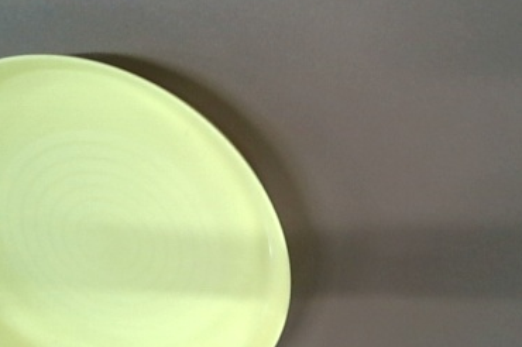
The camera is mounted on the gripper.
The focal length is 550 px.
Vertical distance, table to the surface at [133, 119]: 0 in.
